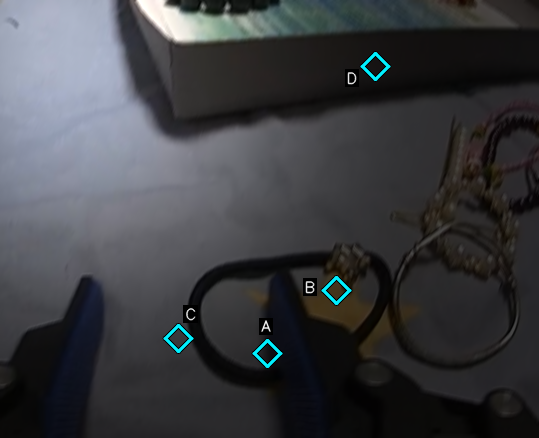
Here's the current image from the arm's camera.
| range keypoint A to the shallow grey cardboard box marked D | 14 cm. |
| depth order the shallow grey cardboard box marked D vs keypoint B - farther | The shallow grey cardboard box marked D. |
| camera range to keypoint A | 12 cm. |
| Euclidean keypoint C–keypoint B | 5 cm. |
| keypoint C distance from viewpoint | 12 cm. |
